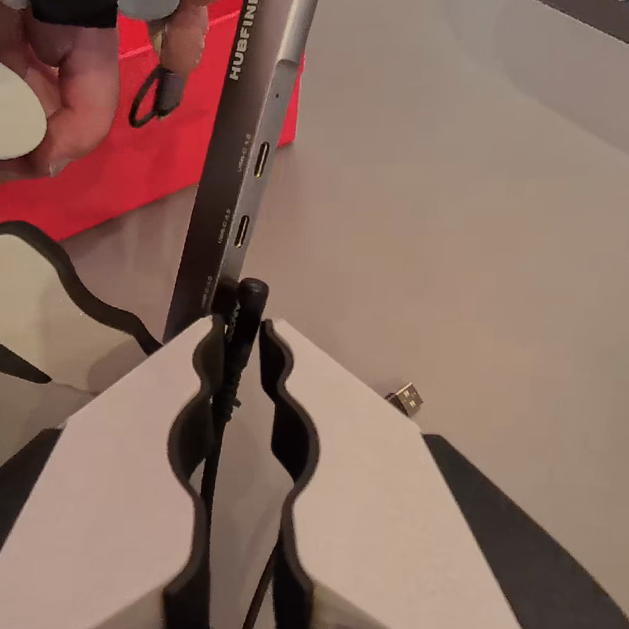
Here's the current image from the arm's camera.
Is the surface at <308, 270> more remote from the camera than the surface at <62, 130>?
yes
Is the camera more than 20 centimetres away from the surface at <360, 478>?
no
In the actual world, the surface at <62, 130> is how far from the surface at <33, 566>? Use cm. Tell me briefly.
Just about 17 centimetres.
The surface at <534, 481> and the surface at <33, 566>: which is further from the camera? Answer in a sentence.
It would be the surface at <534, 481>.
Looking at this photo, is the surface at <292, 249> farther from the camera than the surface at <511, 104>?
no
